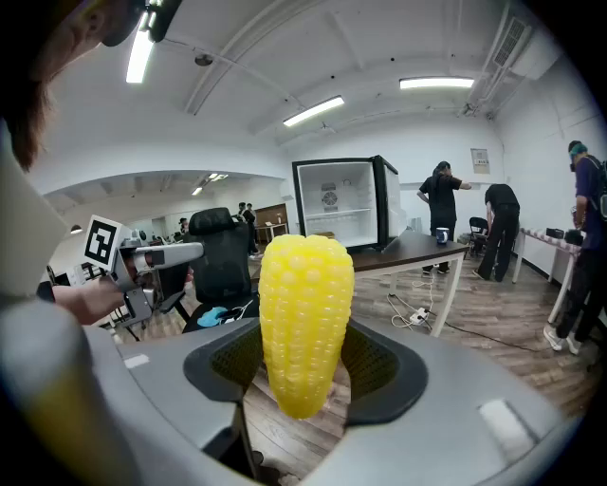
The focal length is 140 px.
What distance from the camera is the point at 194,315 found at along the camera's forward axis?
0.796m

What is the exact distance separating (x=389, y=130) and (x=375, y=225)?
3710 mm

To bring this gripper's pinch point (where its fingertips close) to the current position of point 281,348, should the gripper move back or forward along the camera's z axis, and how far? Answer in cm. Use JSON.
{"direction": "back", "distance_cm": 2.6}

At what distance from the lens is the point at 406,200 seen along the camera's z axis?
2.898m

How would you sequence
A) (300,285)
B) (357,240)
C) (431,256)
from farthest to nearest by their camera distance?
(357,240)
(431,256)
(300,285)

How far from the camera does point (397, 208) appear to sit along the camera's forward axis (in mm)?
795

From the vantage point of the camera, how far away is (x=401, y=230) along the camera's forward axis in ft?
2.513

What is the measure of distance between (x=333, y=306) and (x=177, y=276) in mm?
249

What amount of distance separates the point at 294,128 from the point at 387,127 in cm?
238.3

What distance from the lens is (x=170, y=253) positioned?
0.509ft

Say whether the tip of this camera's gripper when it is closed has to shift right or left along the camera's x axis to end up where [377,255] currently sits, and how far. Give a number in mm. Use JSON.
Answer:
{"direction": "right", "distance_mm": 380}

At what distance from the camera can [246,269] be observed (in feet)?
3.479

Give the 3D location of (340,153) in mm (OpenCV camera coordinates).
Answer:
(986, -2460, 3458)

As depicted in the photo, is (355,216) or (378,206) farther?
(355,216)

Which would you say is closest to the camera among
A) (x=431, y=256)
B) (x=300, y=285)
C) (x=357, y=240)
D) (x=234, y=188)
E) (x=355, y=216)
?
(x=300, y=285)

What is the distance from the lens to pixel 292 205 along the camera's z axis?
4423mm

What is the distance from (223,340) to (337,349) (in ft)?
0.245

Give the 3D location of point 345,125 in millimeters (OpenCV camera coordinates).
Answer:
(1101, -3098, 3058)

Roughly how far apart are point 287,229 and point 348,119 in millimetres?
3656

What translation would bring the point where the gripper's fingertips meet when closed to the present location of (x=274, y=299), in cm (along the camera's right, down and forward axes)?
(-1.0, -2.0, -2.6)

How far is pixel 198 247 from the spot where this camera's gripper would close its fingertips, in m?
0.180

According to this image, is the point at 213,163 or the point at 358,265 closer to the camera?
the point at 358,265

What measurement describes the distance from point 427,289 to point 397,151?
3.147 metres

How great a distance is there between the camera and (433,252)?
0.574 meters

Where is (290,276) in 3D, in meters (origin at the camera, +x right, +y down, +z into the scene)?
(-0.007, 0.018, 0.078)

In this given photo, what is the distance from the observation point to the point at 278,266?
0.265 feet
